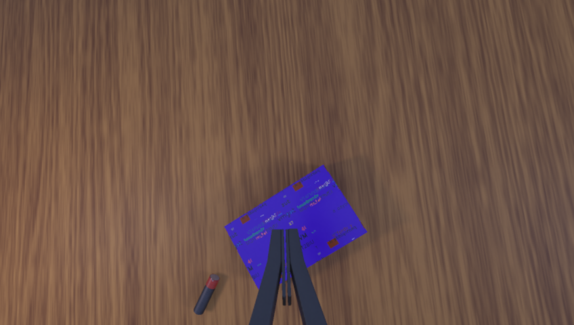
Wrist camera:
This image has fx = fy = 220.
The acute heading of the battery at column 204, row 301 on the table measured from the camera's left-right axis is 64 degrees.
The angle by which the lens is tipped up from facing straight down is 9 degrees.
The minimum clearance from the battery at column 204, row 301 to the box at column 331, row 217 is 5.5 centimeters.
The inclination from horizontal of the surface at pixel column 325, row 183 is 0 degrees.
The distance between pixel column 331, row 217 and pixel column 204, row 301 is 20.3 centimeters.
